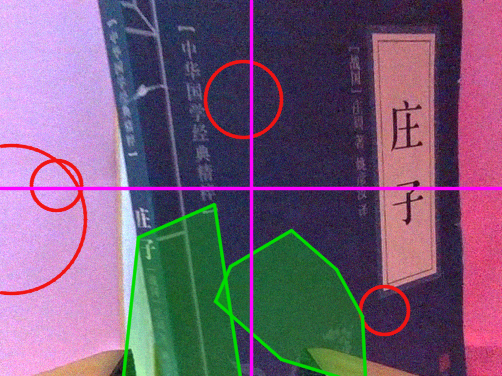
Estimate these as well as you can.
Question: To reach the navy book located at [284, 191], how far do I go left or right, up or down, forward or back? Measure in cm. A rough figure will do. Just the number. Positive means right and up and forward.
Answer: 2, 3, 4

